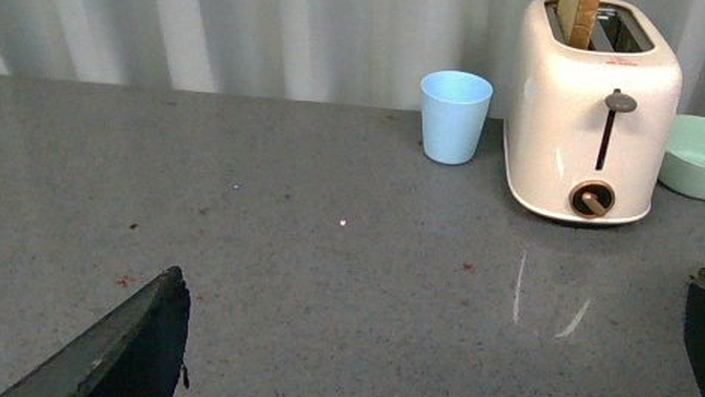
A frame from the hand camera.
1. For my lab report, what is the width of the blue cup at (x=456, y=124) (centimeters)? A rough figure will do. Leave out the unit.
6
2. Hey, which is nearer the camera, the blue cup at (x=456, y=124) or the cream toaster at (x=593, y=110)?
cream toaster
